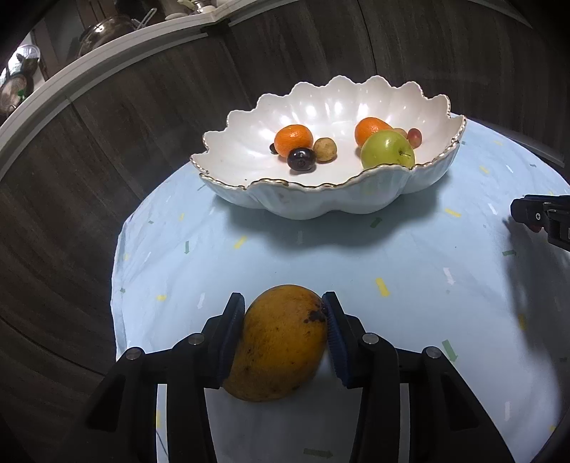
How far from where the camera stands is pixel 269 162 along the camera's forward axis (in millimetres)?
256

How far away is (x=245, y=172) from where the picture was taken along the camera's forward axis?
0.797 ft

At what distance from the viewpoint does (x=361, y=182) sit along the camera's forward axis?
10.5 centimetres

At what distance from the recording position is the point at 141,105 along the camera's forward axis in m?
0.314

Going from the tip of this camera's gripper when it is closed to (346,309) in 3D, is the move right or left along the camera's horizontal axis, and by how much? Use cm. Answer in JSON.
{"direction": "right", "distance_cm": 4.1}

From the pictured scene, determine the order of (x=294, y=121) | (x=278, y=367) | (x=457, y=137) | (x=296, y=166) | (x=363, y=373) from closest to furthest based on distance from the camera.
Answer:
1. (x=363, y=373)
2. (x=278, y=367)
3. (x=457, y=137)
4. (x=296, y=166)
5. (x=294, y=121)

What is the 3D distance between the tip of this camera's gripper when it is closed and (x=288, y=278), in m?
0.028

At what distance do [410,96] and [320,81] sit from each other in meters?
0.327

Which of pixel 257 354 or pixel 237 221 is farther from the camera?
pixel 237 221

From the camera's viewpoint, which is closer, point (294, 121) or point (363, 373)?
point (363, 373)

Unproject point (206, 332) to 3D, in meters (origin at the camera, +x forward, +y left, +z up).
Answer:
(0.079, 0.031, -0.037)

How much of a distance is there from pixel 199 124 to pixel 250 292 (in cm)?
47.4

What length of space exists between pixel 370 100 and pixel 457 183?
0.177m

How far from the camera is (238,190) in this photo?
14.4 centimetres

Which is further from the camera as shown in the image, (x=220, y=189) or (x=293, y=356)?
(x=220, y=189)

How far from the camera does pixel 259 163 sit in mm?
257

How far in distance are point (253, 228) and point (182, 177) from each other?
8.59 inches

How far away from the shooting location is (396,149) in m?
0.146

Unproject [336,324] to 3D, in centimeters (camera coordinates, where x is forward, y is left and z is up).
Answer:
(8.6, -2.3, -3.5)

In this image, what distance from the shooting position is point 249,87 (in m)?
0.524

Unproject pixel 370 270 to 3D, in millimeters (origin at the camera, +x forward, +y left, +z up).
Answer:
(141, -60, -20)

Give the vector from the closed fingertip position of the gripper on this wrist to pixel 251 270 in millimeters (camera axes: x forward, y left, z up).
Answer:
(41, 25, 12)

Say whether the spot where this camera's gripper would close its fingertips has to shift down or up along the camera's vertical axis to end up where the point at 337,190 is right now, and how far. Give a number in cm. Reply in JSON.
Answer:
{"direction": "up", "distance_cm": 6.3}

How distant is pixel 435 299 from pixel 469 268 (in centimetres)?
3.8

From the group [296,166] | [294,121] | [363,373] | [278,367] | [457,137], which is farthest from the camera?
[294,121]

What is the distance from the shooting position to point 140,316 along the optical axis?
0.551 ft

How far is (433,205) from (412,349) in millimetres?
122
